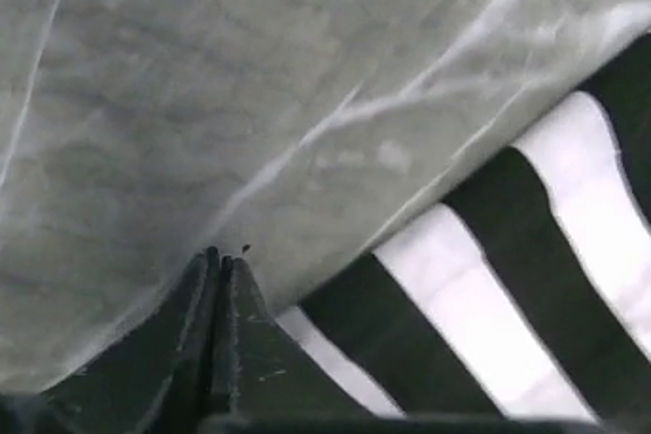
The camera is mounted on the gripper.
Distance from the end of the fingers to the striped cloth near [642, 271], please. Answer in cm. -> 9.9
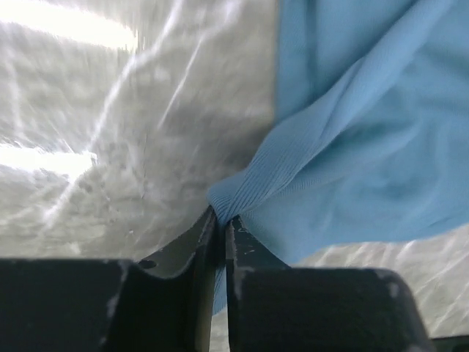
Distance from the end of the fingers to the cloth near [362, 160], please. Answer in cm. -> 12.1
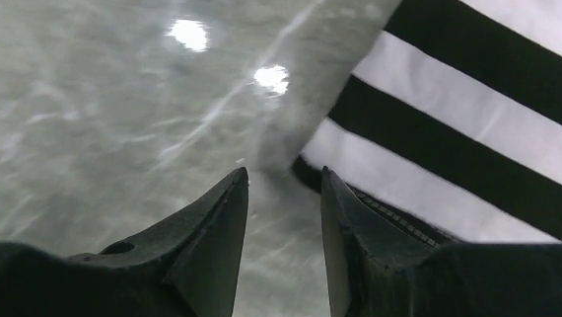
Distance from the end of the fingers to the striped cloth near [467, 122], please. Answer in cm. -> 7.3
